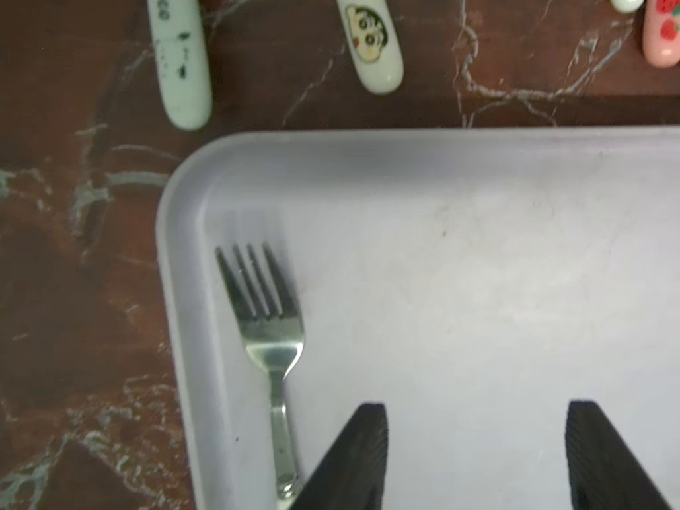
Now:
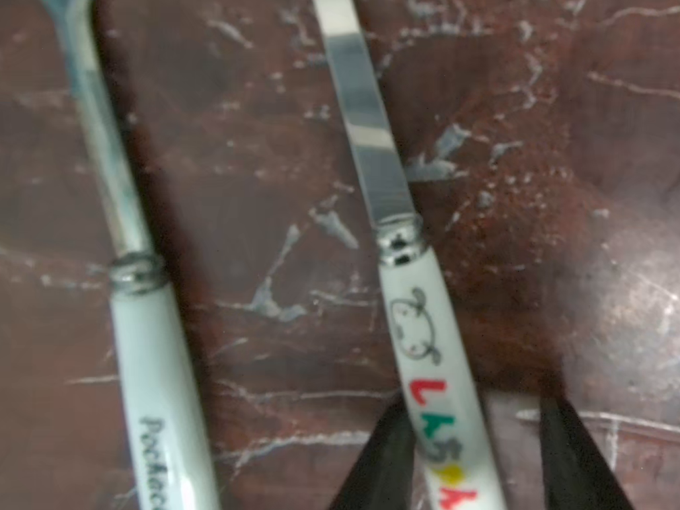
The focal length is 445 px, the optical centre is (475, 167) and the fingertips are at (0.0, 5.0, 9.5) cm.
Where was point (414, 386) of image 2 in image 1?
out of view
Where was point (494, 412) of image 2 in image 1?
out of view
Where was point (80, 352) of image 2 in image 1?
out of view
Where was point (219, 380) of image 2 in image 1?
out of view
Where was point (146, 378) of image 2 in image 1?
out of view
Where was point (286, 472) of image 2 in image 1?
[249, 28]
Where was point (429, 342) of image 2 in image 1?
out of view
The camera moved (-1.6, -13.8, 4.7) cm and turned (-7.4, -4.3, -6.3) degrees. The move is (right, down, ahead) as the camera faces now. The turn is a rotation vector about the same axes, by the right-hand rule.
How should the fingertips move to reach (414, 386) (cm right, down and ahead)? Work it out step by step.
Match in image 1: out of view, so can't triangulate
Depth ≈ 8.0 cm
Right of the camera ≈ -1.1 cm
Down from the camera ≈ 3.7 cm
Offset = (right, down, depth) - fingertips = (-1.1, 3.7, 8.0) - (0.0, 5.0, 9.5) = (-1.1, -1.3, -1.5) cm
Between the fingers? no
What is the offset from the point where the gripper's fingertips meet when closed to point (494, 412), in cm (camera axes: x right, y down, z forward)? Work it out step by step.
Match in image 1: out of view, so can't triangulate
Depth ≈ 9.6 cm
Right of the camera ≈ 0.4 cm
Down from the camera ≈ 4.9 cm
Offset = (right, down, depth) - fingertips = (0.4, 4.9, 9.6) - (0.0, 5.0, 9.5) = (0.4, -0.1, 0.1) cm
Between the fingers? yes
